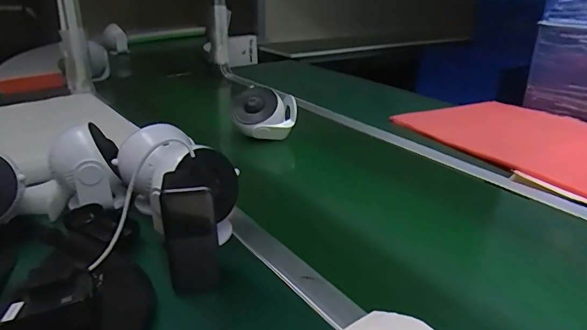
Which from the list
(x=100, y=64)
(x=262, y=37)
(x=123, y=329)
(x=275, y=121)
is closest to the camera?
(x=123, y=329)

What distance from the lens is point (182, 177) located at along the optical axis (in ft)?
1.562

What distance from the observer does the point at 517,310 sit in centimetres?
114.2

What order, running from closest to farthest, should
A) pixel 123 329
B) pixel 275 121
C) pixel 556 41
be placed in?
pixel 123 329, pixel 275 121, pixel 556 41

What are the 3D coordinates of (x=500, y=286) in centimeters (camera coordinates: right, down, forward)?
(57.0, 33.3, 116.9)

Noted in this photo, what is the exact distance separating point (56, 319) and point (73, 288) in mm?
30

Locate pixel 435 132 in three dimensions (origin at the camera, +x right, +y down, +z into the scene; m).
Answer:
(0.351, -0.080, 1.049)

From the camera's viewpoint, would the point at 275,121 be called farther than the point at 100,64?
No

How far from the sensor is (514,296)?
115.2 cm

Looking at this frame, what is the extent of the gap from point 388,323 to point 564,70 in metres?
0.907

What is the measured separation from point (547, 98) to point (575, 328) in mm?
577

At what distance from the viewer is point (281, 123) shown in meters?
0.889

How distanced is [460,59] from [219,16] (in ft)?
4.355

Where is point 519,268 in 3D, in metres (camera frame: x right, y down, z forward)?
(0.610, 0.281, 1.149)

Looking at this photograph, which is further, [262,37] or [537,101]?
[262,37]

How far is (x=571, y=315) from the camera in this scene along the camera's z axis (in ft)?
3.489

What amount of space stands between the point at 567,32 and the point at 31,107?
4.577 feet

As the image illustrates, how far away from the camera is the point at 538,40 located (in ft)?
3.494

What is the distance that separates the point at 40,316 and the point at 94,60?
959 mm

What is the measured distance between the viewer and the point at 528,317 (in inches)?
44.30

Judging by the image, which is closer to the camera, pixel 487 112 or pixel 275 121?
pixel 275 121

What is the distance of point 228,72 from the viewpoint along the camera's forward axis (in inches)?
56.02

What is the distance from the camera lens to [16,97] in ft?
3.568
